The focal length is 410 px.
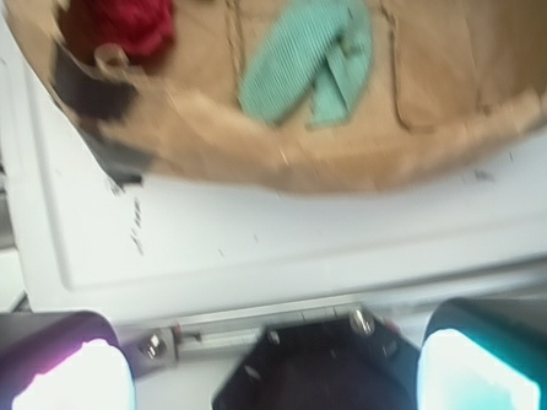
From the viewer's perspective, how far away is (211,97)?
0.862 feet

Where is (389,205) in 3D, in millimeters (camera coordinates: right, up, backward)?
(79, 0, -278)

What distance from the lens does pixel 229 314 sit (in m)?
0.28

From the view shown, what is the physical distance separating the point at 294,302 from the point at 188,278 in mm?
76

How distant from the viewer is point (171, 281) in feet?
0.93

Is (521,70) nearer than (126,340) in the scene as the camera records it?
Yes

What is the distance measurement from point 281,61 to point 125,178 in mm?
134

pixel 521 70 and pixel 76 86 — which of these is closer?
pixel 76 86

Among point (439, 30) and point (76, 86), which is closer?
point (76, 86)

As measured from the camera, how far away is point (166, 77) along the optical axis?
0.26 metres

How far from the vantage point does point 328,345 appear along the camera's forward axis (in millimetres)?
275

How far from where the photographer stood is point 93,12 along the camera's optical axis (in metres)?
0.23

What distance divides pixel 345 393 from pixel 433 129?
0.571ft

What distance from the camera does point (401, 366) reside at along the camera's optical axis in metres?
0.26

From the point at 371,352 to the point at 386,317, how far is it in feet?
0.09

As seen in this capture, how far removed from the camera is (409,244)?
279 mm

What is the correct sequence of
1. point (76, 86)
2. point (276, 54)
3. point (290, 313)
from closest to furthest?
point (76, 86) < point (276, 54) < point (290, 313)

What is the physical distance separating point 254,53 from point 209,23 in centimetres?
3.6

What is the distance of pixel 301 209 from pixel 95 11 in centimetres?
17.7

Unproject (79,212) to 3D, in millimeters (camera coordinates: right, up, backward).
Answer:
(-138, -6, -282)

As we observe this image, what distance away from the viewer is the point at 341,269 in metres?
0.28

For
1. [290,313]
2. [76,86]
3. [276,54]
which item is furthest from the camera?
[290,313]

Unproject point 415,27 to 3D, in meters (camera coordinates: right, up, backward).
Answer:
(0.095, 0.118, -0.266)
